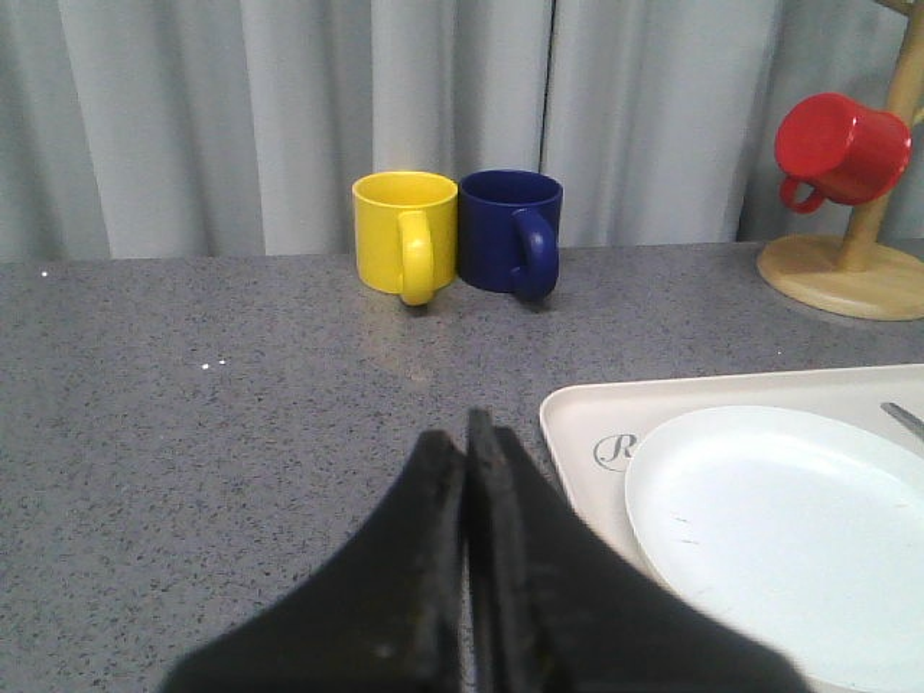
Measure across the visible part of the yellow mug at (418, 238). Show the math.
True size ≈ 8.4 cm
Endpoints: (355, 238), (455, 238)
Apparent size = 455 − 355 = 100 px
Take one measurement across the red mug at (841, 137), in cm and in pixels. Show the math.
True size ≈ 8.2 cm
Endpoints: (837, 94), (849, 204)
Apparent size = √((849 − 837)² + (204 − 94)²) = 111 px
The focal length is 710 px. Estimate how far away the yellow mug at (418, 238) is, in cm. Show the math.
Distance = focal length × true size ÷ apparent size = 710 × 8.4 ÷ 100 = 59.6 cm
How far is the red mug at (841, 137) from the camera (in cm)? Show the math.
Distance = focal length × true size ÷ apparent size = 710 × 8.2 ÷ 111 = 52.5 cm
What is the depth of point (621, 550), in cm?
36.0
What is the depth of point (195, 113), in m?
0.622
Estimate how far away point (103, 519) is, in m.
0.375
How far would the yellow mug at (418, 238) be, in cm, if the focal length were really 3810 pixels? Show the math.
Distance = focal length × true size ÷ apparent size = 3810 × 8.4 ÷ 100 = 320.0 cm
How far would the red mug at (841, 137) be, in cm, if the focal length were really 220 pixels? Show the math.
Distance = focal length × true size ÷ apparent size = 220 × 8.2 ÷ 111 = 16.3 cm
